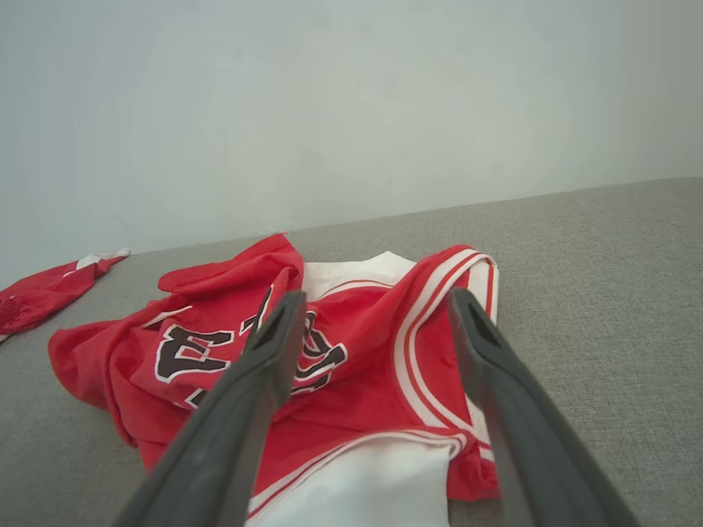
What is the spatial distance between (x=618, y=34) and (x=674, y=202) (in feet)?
0.842

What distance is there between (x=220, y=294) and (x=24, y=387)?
0.199m

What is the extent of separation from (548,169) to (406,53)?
0.275 m

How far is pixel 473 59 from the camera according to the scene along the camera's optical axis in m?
0.479

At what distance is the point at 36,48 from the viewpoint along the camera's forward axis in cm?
61.3

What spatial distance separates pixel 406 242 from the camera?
375 millimetres

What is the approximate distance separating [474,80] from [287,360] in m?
0.528

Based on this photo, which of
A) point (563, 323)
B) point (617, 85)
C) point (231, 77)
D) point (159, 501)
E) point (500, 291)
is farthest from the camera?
point (231, 77)

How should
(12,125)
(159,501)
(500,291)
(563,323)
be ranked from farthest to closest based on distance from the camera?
(12,125), (500,291), (563,323), (159,501)

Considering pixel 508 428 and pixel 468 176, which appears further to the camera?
pixel 468 176

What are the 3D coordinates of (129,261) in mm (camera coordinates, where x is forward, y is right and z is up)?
(550, -320, 3)

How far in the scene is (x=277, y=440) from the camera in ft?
0.683

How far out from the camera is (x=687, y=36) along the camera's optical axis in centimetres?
40.3

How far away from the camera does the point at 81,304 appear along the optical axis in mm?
448

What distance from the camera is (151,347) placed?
9.44 inches

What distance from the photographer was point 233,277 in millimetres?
301

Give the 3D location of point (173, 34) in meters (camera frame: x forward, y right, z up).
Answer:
(0.554, -0.267, 0.345)

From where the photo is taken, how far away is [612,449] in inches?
6.38

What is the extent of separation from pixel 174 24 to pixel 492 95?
1.574ft

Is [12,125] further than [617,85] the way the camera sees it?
Yes

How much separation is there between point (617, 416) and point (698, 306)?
0.110 meters

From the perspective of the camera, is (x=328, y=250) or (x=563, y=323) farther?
(x=328, y=250)

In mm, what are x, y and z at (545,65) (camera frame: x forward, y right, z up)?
(462, 266, 273)
